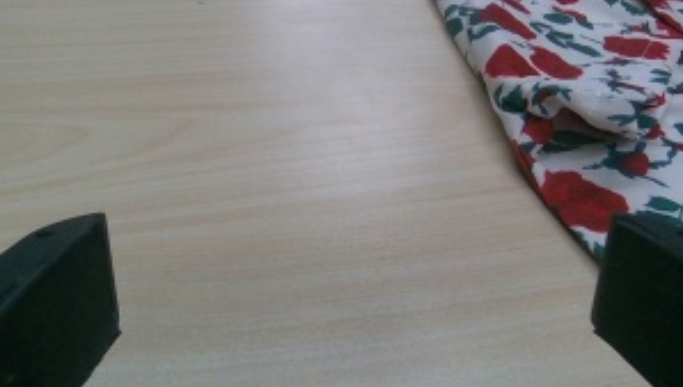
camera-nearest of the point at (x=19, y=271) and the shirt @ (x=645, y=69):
The point at (x=19, y=271).
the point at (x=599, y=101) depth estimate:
0.18 m.
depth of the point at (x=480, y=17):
0.26 m.
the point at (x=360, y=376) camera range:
0.13 m.
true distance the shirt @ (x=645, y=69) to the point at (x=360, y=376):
0.22 m.
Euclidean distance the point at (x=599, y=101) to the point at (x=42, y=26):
0.27 m.
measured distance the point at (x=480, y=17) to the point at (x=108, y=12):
0.21 m.
